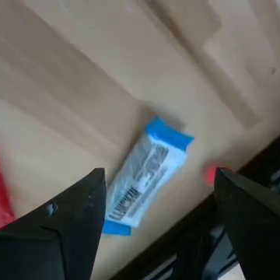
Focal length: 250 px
- Find the distance between the blue-and-white sweet seen at <141, 178> and the camera. In inches, please.
= 6.2
- Which direction, left or right, aligns the end effector with the blue-and-white sweet seen at <141, 178>?
= left
